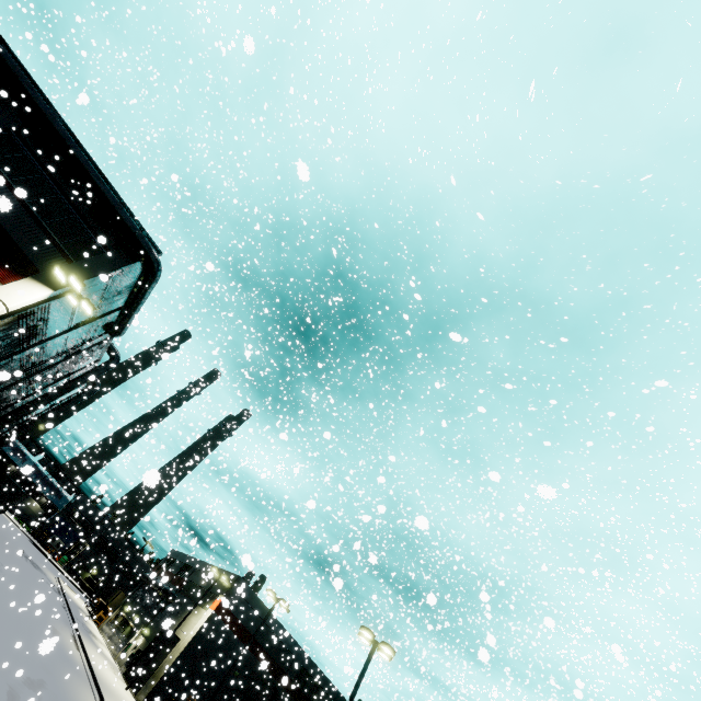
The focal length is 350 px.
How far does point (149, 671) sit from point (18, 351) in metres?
31.1

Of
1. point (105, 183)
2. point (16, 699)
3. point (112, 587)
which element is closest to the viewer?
point (16, 699)

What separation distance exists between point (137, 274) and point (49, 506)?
287ft

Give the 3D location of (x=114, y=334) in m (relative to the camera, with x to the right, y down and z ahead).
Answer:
(-17.92, -1.21, 26.61)

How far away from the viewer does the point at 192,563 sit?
4416 centimetres

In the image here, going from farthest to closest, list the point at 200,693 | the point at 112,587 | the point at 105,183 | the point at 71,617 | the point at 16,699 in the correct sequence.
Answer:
the point at 112,587, the point at 71,617, the point at 200,693, the point at 105,183, the point at 16,699

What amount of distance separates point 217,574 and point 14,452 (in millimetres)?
70011

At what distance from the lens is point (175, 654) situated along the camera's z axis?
31.0m

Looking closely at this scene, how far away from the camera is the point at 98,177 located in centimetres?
1808

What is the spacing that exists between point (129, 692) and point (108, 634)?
57.1ft

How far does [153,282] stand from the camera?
1991 centimetres

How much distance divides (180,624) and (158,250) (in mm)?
32792

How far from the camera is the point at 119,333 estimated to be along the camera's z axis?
26.4m

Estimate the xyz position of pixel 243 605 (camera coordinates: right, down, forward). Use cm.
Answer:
(-1078, 2570, 3538)

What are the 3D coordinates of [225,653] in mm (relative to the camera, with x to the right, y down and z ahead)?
(-11875, 28676, 33188)

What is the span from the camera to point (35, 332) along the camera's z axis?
20.2 metres

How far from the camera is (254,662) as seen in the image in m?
34.6

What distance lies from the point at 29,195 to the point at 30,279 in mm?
4645

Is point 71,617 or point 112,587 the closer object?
point 71,617

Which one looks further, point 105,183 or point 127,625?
point 127,625

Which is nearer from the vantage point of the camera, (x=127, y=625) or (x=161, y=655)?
(x=161, y=655)

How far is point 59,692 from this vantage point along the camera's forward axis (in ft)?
56.4

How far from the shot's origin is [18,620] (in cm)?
2078
